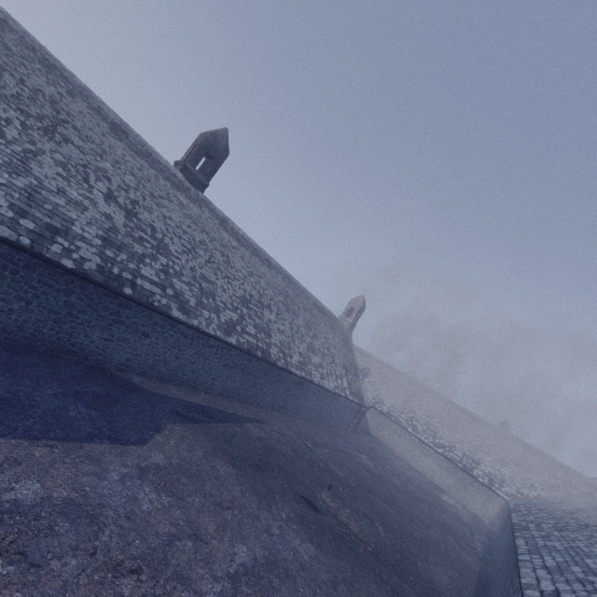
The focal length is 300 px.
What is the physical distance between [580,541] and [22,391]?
19.1 m

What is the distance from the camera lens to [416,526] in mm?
15875

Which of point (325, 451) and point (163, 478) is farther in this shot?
point (325, 451)

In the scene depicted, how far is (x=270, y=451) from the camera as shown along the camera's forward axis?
13.4 m

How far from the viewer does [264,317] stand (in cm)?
1897

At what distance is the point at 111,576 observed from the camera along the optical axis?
16.2 feet

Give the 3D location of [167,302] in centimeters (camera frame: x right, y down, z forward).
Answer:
(-545, 17, 1241)

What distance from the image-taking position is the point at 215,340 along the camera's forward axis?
14.3m

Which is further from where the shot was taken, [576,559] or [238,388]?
[238,388]

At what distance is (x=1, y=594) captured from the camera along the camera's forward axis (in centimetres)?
396

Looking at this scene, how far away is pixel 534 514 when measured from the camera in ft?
60.6

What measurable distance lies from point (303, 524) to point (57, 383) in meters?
8.77

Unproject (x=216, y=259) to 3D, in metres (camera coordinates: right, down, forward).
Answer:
(-4.67, -2.21, 17.06)

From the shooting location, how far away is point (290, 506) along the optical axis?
402 inches

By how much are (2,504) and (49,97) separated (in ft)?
44.4

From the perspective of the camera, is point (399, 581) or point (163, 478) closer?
point (163, 478)

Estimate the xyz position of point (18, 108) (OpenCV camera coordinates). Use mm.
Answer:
(-9361, -6340, 9969)

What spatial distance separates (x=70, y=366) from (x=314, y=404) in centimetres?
1694

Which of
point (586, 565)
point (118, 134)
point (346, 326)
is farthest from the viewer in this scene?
point (346, 326)

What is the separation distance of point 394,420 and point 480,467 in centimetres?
942

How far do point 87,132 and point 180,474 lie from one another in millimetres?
13480

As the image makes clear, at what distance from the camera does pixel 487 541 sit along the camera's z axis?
22.0 meters

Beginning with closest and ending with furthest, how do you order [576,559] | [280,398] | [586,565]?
[586,565], [576,559], [280,398]
